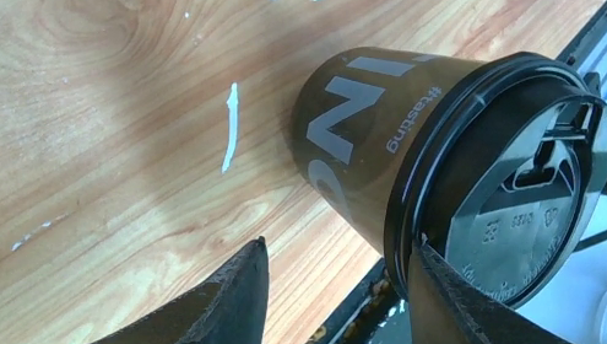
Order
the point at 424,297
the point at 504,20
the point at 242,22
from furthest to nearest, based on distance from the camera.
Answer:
the point at 504,20, the point at 242,22, the point at 424,297

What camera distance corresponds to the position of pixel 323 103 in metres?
0.200

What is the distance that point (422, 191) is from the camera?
0.141 m

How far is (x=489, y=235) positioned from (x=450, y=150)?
0.098 ft

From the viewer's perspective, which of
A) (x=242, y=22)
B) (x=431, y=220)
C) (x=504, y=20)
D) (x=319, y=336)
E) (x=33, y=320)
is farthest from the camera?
(x=504, y=20)

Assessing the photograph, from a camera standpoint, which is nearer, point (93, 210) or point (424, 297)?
point (424, 297)

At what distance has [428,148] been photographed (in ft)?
0.463

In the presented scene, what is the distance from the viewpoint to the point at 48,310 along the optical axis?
16.5 cm

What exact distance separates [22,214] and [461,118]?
0.127 m

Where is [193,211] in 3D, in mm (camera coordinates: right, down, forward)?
(-40, 15, 198)

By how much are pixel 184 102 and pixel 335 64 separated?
0.063 meters

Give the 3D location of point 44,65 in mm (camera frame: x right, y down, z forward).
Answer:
(-73, -30, 158)

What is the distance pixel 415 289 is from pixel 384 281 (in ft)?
0.573

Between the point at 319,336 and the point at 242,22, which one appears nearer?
the point at 242,22

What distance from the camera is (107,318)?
17.9 cm

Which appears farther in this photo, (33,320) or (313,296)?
(313,296)

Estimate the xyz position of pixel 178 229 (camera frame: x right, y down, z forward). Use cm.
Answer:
(-4.5, 2.1, 19.4)

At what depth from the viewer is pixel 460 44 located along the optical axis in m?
0.319

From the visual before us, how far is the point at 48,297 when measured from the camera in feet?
0.541

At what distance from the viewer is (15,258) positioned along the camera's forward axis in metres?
0.157

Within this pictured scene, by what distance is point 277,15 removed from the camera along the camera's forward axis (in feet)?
0.708
